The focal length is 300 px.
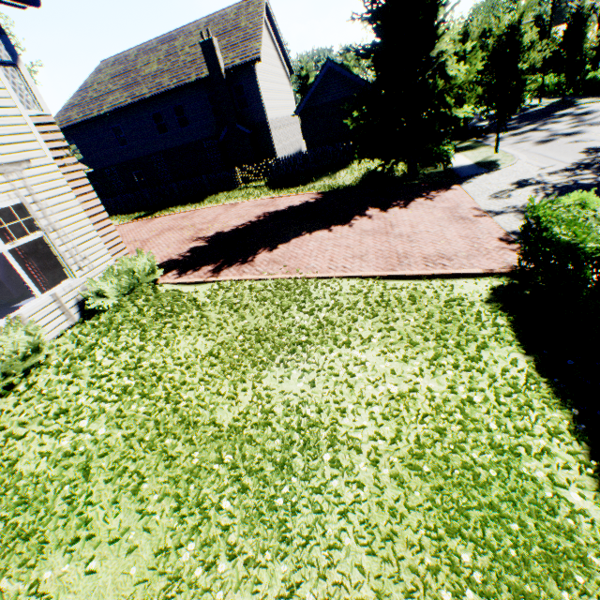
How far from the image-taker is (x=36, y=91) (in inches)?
292

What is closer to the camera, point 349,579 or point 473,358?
point 349,579

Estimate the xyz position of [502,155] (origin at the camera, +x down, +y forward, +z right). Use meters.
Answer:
(-8.20, 16.98, 11.44)

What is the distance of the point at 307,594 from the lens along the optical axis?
2.79 metres

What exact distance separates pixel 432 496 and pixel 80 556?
12.9ft

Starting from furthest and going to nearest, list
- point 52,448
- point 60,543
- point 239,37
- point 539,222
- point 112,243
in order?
point 239,37, point 112,243, point 539,222, point 52,448, point 60,543

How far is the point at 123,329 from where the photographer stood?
6.25 metres

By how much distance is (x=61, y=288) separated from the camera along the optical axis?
7070mm

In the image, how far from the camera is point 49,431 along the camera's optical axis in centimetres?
436

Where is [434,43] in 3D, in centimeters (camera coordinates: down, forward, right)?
(-1150, 1345, 603)

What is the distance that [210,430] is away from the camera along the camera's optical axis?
4.46 metres

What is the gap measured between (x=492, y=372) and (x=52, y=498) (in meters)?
6.29

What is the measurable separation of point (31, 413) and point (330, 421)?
14.8 ft

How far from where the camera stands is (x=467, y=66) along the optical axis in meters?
12.2

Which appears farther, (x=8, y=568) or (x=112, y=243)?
(x=112, y=243)

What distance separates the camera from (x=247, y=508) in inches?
136

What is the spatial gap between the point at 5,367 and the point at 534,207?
35.2 feet

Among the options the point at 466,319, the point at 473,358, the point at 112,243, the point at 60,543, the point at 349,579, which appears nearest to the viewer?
the point at 349,579

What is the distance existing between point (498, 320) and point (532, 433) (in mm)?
2605

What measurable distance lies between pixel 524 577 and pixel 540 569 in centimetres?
18

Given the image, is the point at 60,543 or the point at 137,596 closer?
the point at 137,596

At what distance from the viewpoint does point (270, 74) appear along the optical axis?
23.1 metres

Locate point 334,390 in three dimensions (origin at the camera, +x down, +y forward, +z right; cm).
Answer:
(145, 480, 55)
